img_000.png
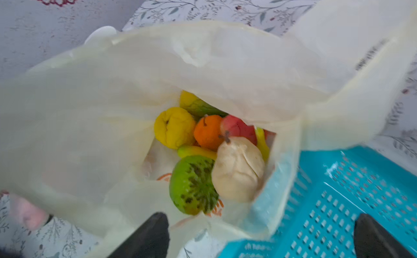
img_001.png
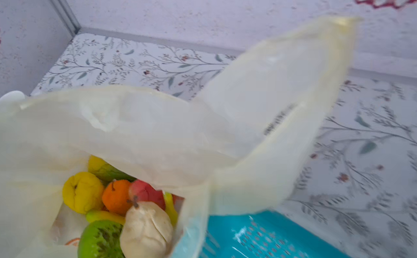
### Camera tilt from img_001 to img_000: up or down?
down

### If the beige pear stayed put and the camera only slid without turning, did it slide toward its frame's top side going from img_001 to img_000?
no

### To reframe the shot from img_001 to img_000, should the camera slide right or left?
left

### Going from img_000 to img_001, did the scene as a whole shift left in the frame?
yes

